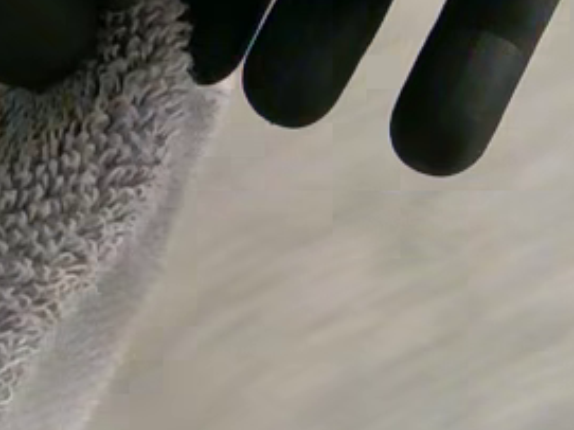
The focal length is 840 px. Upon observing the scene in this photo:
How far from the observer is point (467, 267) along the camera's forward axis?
0.625 metres

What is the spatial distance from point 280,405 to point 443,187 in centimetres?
19.3

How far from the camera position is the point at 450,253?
622 millimetres

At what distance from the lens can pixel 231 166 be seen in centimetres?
57.0

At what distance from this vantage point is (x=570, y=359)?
653mm

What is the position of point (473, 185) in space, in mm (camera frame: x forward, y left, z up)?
(625, -134, 22)

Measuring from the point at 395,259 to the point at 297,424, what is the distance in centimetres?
13.4

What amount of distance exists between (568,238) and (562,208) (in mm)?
23

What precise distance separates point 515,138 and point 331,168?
0.142 m

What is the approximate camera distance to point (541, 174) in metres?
0.637

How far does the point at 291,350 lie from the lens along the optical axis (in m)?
0.589

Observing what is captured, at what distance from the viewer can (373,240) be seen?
0.605 m

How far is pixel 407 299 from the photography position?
615mm

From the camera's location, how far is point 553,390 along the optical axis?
2.134 feet

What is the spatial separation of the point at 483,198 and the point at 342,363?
0.158 meters

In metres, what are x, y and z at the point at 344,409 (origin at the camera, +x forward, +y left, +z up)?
(0.602, -0.038, -0.135)

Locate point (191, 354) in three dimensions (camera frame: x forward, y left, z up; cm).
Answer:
(56.6, 6.5, -9.3)
